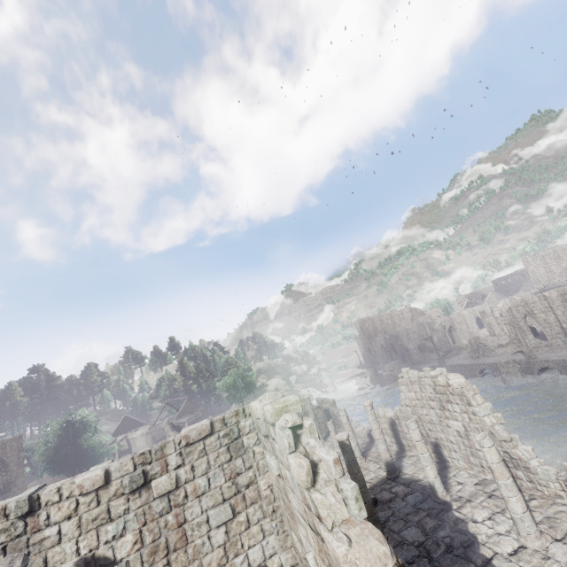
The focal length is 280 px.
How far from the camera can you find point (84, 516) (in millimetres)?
6660

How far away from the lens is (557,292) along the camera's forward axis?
110 ft

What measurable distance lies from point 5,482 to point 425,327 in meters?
79.8

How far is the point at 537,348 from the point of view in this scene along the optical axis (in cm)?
3619

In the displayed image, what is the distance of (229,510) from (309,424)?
421 cm

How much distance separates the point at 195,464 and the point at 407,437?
1485cm

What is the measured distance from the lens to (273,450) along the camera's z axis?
6703 millimetres

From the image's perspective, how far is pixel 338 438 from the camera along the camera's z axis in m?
12.0

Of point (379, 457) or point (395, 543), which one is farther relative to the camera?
point (379, 457)

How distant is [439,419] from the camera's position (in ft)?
48.6

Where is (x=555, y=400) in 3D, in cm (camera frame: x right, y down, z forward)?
(2457, 1062, 2566)

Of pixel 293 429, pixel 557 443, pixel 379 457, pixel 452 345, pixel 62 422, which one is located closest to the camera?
pixel 293 429

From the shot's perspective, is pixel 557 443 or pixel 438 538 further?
pixel 557 443

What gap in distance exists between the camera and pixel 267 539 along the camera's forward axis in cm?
751

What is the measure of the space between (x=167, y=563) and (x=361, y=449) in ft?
55.7

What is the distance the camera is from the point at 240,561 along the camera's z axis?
7195 millimetres

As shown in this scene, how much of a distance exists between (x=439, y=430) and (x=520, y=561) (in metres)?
6.48

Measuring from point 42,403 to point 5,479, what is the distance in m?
53.6

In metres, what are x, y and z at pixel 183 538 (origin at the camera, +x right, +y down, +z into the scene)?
(-2.48, 6.35, 7.06)

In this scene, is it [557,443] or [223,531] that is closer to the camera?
[223,531]

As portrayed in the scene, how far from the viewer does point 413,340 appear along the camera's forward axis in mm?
79000

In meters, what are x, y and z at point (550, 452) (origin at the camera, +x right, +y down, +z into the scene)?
(17.86, 11.28, 18.95)

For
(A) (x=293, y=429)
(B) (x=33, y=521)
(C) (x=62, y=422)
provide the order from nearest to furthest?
1. (A) (x=293, y=429)
2. (B) (x=33, y=521)
3. (C) (x=62, y=422)
